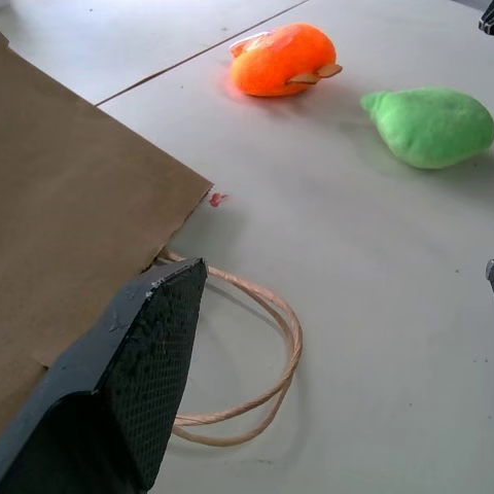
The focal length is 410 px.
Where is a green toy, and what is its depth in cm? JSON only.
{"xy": [433, 128], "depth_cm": 29.9}
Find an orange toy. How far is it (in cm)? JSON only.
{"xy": [280, 62], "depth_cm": 32.9}
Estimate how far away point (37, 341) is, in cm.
17.3
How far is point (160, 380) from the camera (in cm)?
7.2
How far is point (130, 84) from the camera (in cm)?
33.5
